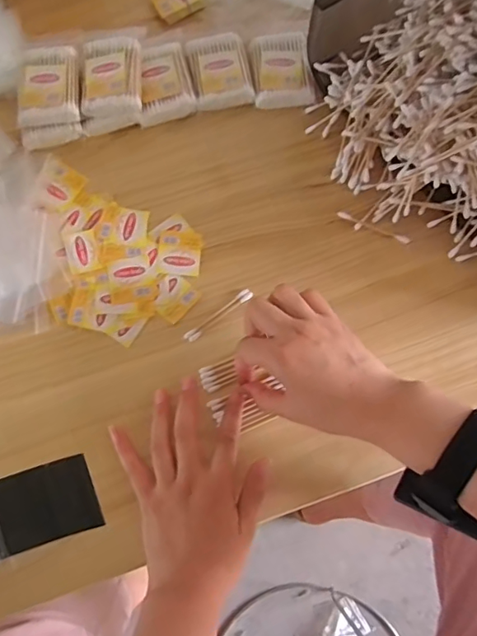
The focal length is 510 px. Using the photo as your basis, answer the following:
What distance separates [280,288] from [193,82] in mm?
244

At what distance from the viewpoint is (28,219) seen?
477 mm

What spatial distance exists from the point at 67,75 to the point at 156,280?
213 mm

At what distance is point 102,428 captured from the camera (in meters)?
0.43

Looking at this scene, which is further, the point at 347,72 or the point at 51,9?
the point at 51,9

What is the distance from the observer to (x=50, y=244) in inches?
18.61

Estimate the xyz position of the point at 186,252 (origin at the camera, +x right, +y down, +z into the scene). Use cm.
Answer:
(-4.9, -6.0, 48.3)

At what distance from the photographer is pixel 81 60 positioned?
50.0 cm

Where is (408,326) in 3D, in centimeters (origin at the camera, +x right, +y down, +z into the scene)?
(15.4, 0.9, 47.0)

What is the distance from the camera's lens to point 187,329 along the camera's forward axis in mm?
462

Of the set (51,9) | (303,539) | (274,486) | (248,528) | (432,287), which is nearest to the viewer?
(248,528)

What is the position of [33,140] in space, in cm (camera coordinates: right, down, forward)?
(-19.8, -17.0, 50.0)

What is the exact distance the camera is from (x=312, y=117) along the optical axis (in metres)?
0.52

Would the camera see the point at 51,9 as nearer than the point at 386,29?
No

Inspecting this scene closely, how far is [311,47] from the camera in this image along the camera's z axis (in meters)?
0.50

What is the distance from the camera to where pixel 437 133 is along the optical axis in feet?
1.45

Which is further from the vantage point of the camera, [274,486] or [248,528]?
[274,486]

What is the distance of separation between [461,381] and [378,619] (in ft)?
2.00

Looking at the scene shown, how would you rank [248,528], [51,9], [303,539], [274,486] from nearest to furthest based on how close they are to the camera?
[248,528], [274,486], [51,9], [303,539]

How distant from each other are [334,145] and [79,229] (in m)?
0.26

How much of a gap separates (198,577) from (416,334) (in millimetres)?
278

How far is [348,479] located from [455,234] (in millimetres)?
243

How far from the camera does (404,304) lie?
473mm
